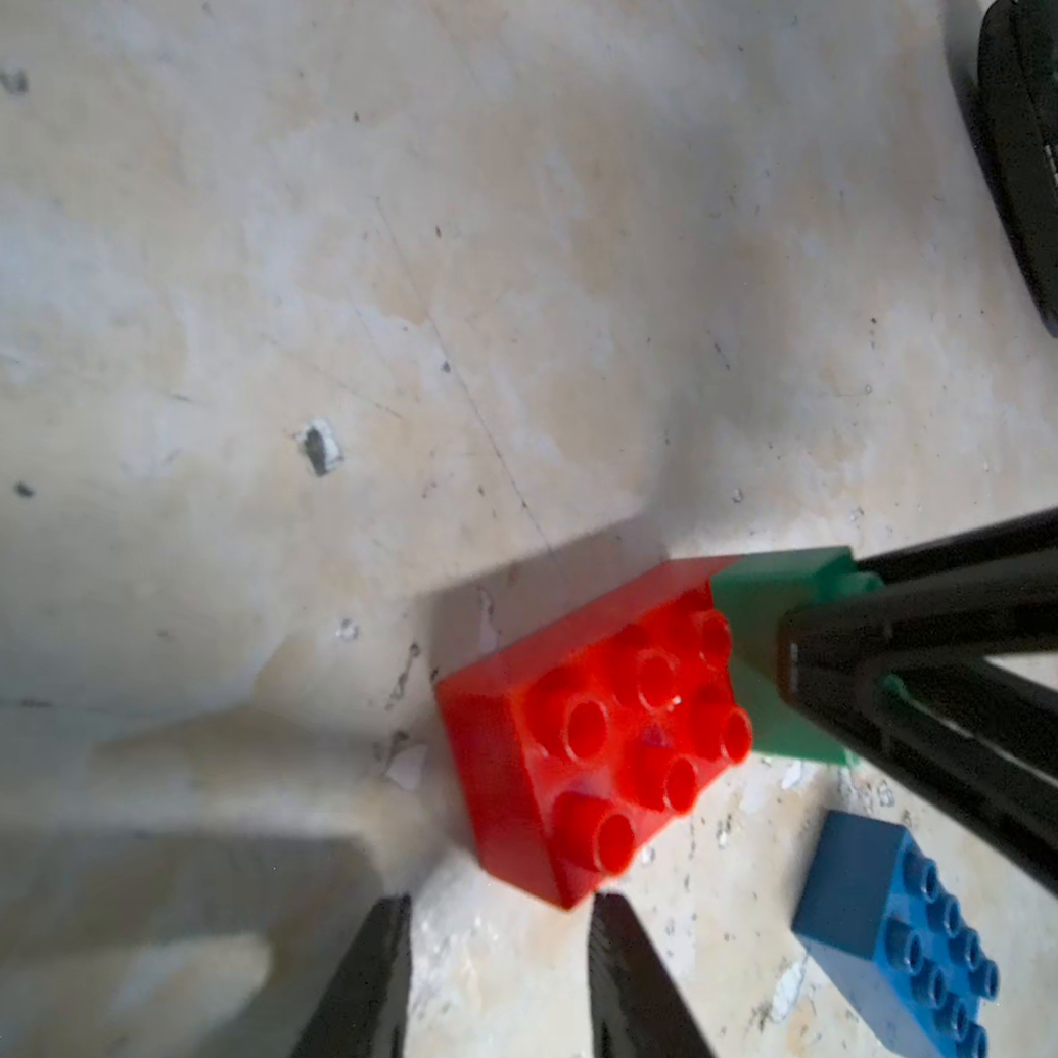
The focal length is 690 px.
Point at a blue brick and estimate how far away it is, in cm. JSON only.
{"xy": [881, 917], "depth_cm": 15.5}
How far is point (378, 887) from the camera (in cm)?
10.0
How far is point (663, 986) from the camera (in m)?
0.07
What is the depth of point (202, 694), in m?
0.09
